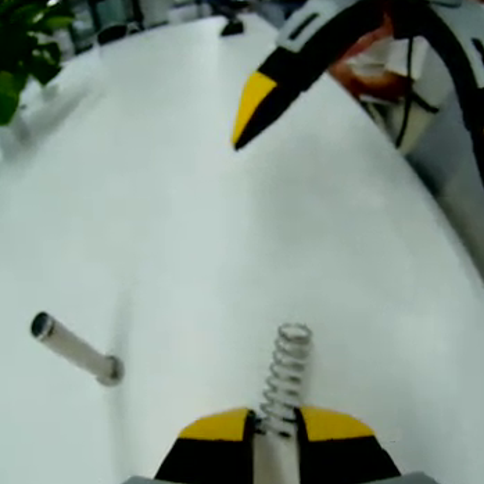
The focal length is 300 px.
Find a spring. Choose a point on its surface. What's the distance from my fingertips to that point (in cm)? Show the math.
Where the fingertips would meet: pixel (277, 410), depth ≈ 11.6 cm
Spring: pixel (293, 334), depth ≈ 14.1 cm
Forward = object depth - fingertip depth = 14.1 - 11.6 = 2.5 cm
Right of the fingertips ≈ 0.8 cm
Down from the fingertips ≈ -2.8 cm
Distance = √(forward² + right² + down²) = √(2.5² + 0.8² + (-2.8)²) = 3.8 cm
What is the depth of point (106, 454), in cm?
10.7
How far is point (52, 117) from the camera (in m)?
0.385
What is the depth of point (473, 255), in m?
0.173
